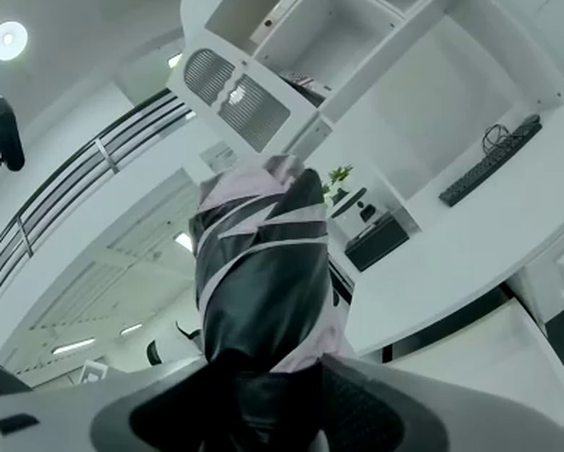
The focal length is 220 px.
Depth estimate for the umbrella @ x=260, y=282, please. 9.5 cm.
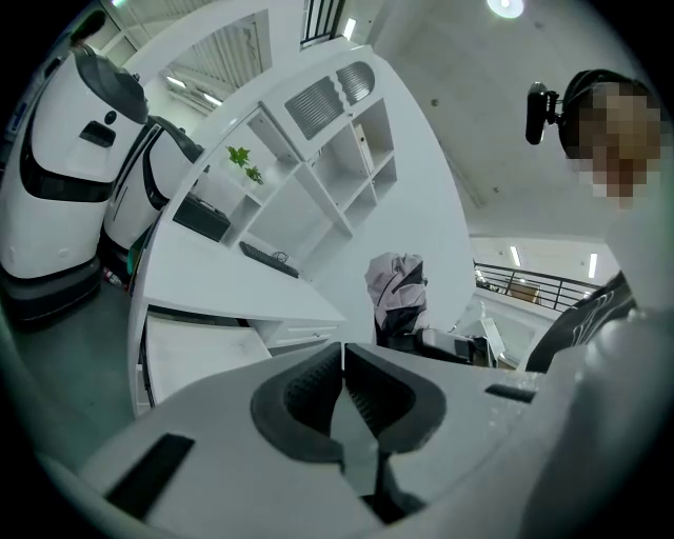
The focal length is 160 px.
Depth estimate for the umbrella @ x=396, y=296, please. 18.5 cm.
